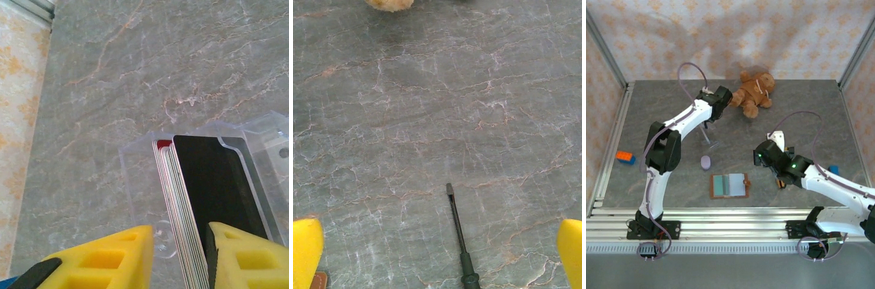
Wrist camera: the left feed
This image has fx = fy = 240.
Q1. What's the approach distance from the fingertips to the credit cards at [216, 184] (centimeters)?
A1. Still 2.9 centimeters.

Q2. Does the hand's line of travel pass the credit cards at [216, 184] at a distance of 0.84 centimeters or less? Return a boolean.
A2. False

